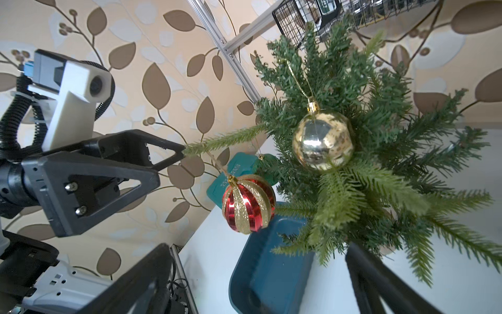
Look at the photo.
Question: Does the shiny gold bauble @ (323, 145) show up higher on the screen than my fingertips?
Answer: Yes.

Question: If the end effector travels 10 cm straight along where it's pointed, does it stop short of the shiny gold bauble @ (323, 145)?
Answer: No.

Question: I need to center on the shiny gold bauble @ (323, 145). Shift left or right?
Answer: Right.

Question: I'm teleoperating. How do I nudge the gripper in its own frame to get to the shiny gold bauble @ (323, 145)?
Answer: 5.8 cm right, 2.6 cm up, 7.7 cm forward.

